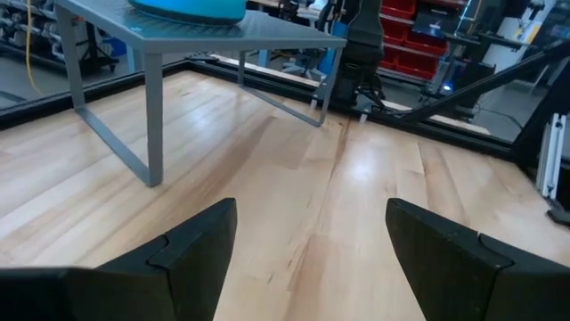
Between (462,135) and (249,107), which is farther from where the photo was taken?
(462,135)

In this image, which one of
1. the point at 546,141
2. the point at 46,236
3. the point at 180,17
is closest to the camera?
the point at 46,236

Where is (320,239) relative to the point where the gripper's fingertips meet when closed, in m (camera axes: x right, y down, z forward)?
(0.023, 0.058, 0.184)

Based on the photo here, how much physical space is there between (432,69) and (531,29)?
39.72 inches

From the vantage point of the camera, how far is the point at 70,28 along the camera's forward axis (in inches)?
14.53

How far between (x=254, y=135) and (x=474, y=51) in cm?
383.7

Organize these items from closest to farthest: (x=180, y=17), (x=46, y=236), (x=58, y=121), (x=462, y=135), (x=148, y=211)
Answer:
(x=46, y=236), (x=148, y=211), (x=180, y=17), (x=58, y=121), (x=462, y=135)

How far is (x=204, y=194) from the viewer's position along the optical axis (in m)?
0.318

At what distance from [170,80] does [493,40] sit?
3.784m

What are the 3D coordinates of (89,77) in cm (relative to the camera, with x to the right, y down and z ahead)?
(-178.9, -77.9, 258.5)

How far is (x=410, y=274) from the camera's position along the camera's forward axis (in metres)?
0.090

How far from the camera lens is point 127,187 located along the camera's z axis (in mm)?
305

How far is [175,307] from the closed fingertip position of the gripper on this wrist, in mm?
60

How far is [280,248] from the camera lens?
0.274 m

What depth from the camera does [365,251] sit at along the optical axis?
0.959ft

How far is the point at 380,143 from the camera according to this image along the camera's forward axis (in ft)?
1.720

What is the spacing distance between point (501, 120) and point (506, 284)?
4.685 metres

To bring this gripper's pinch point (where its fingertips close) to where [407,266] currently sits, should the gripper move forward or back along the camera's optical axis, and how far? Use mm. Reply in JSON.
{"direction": "back", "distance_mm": 18}

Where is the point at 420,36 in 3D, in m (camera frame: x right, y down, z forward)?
(1.695, -1.612, 3.631)

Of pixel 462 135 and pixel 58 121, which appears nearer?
pixel 58 121

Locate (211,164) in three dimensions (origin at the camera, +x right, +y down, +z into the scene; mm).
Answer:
(-97, 2, 369)

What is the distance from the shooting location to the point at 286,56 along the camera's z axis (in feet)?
11.623

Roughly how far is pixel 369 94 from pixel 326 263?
44.3 centimetres

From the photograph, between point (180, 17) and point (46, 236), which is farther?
point (180, 17)

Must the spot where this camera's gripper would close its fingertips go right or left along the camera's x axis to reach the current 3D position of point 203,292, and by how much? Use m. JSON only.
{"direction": "left", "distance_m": 0.032}

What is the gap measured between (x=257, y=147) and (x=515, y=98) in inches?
204.63

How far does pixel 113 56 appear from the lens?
285.8 centimetres
